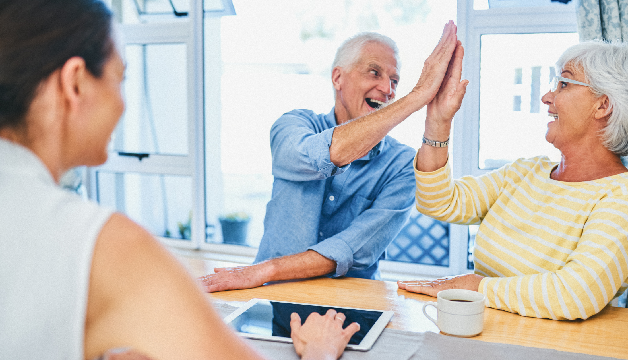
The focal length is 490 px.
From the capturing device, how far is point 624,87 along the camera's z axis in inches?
51.8

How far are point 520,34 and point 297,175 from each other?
1.59 m

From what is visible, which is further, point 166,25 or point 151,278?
point 166,25

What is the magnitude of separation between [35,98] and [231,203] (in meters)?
3.14

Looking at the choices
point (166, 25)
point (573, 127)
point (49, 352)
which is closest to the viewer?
point (49, 352)

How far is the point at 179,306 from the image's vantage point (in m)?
0.48

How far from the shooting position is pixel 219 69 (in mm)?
3460

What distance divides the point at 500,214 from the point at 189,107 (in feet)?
7.48

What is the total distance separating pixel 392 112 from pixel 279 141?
0.42 metres

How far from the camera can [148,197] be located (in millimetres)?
3544

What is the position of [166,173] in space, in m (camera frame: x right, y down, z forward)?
(-0.96, -0.05, 3.25)

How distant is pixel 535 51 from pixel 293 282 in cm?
189

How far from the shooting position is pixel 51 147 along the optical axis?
54cm

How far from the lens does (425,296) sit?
4.12ft

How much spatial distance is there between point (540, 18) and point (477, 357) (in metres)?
2.06

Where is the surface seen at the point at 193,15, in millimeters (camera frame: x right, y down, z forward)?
(-757, -1033, 3130)

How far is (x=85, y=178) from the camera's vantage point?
135 inches

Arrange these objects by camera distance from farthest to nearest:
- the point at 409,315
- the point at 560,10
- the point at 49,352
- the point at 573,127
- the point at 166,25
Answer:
the point at 166,25 > the point at 560,10 > the point at 573,127 > the point at 409,315 > the point at 49,352

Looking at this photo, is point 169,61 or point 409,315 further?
point 169,61

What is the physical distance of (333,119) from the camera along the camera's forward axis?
194 cm

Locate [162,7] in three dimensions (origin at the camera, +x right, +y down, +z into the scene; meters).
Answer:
(-1.01, -1.15, 3.33)

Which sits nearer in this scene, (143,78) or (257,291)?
(257,291)

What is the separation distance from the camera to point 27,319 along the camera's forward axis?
0.45 m
